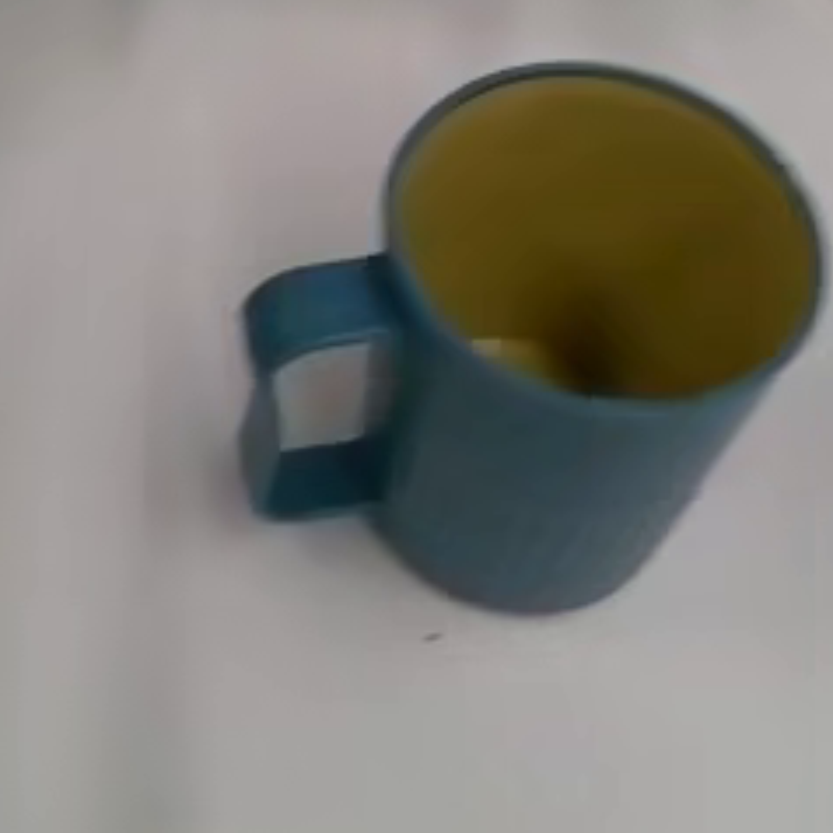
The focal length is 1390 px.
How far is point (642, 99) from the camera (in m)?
0.26
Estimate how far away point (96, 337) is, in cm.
32.9
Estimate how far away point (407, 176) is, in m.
0.25
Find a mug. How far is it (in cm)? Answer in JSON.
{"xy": [551, 330], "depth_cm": 30.8}
